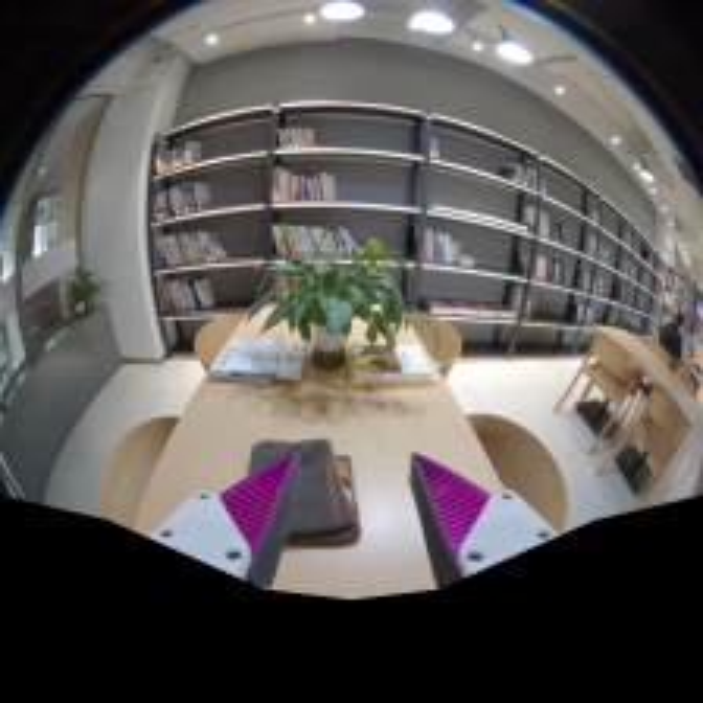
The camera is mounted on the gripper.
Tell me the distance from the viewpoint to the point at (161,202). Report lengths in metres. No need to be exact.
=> The point at (161,202) sits about 1.54 m away.
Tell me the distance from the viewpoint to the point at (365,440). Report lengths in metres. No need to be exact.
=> Somewhere near 0.54 m.
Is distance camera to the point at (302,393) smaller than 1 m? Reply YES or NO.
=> YES
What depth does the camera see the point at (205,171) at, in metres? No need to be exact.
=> Estimated at 1.60 m.
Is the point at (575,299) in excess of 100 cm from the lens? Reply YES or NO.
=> YES
